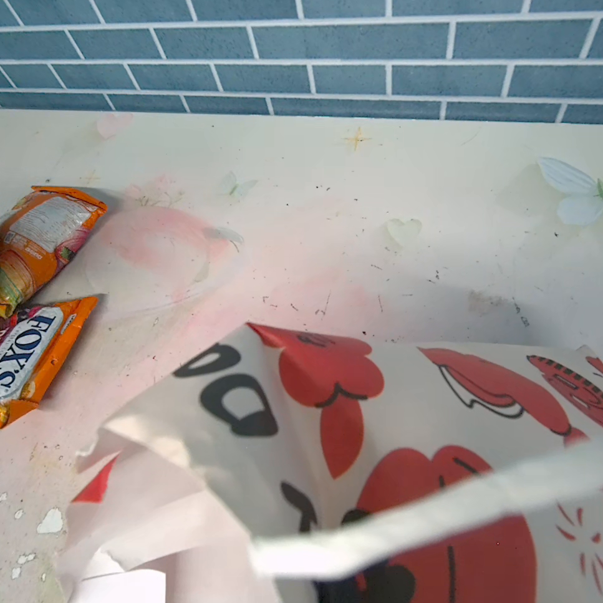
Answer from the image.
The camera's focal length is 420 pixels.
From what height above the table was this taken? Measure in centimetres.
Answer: 32.3
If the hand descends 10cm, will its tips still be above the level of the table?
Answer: yes
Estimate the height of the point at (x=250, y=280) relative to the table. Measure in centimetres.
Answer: 0.0
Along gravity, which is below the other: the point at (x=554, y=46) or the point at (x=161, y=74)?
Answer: point at (x=161, y=74)
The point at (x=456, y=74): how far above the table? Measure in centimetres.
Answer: 3.3
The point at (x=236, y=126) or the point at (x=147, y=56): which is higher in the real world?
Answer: point at (x=147, y=56)
